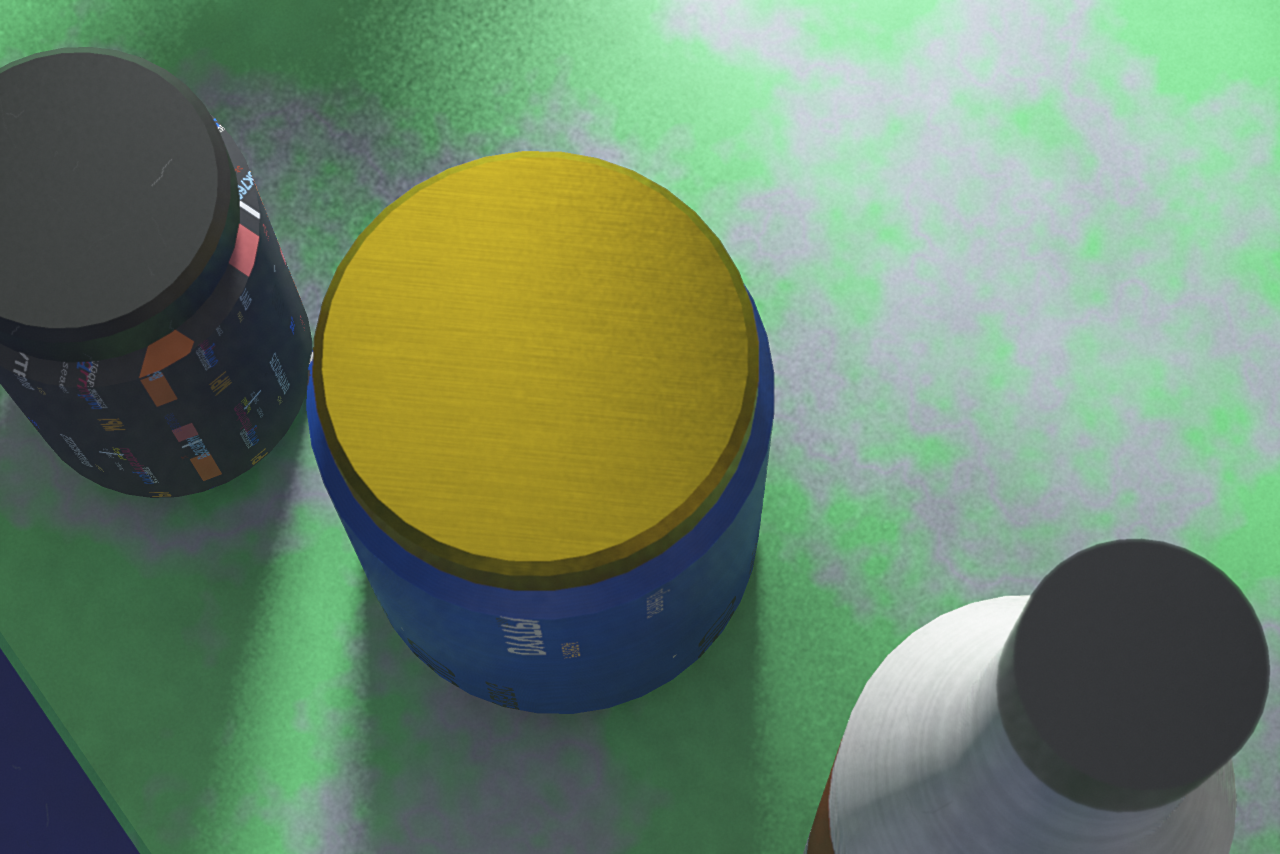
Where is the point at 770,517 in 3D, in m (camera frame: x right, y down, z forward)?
(0.027, 0.019, 0.555)

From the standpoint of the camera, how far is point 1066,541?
553 millimetres

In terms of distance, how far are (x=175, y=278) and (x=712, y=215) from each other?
0.149 meters

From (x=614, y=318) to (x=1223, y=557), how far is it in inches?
6.64

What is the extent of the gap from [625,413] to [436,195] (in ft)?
0.167

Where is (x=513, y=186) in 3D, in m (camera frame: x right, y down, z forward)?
(-0.022, -0.041, 0.456)

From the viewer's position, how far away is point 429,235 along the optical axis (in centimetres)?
45.4

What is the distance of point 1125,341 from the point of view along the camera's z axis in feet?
1.856

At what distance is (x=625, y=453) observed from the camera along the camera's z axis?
0.442 meters

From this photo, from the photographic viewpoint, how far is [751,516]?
0.483 metres

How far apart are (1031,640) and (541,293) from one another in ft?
0.523

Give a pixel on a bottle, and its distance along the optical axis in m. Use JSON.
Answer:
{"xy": [1059, 718], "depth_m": 0.309}

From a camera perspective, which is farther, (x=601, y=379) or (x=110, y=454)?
(x=110, y=454)

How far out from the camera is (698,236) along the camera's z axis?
45.3 centimetres

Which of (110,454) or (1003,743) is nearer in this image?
(1003,743)

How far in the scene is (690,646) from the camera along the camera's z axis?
1.714ft

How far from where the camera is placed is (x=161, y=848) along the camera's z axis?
0.537m

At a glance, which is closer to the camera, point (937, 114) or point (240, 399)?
point (240, 399)
